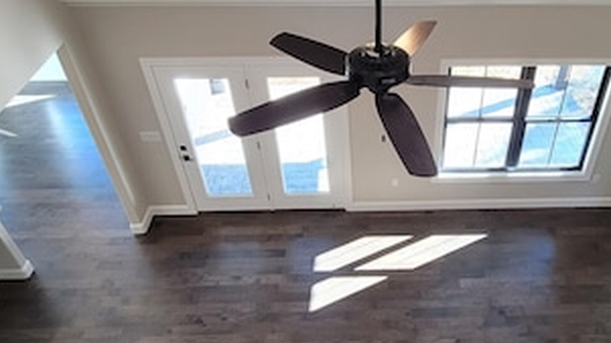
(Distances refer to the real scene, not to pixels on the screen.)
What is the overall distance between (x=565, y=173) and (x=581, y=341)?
1.95m

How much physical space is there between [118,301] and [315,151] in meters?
2.27

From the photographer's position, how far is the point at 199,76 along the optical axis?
4.95 metres

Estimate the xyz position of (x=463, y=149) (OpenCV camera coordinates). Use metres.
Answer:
(1.69, -0.23, 5.27)

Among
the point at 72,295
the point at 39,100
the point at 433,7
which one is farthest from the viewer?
the point at 39,100

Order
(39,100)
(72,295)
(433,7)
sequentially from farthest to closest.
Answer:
(39,100)
(72,295)
(433,7)

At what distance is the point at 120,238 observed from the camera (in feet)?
18.4

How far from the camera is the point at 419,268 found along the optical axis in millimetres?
4809

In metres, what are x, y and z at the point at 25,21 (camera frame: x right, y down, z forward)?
(-1.86, -1.02, 4.07)

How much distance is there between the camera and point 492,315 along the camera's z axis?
4239 millimetres

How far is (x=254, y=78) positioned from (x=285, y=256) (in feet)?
5.62

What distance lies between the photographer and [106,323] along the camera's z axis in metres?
4.69

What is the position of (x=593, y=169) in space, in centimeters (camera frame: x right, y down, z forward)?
(304, -2, 504)

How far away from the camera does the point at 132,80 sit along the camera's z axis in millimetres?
5040

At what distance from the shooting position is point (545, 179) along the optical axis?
521cm

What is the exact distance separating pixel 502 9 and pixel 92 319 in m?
4.33

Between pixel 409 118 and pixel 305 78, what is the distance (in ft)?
9.68

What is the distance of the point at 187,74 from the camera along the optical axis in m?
4.95

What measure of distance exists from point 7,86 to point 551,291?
4.47 m

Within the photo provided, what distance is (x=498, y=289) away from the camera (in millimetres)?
4469

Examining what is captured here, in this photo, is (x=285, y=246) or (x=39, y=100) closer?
(x=285, y=246)

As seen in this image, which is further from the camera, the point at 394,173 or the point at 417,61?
the point at 394,173
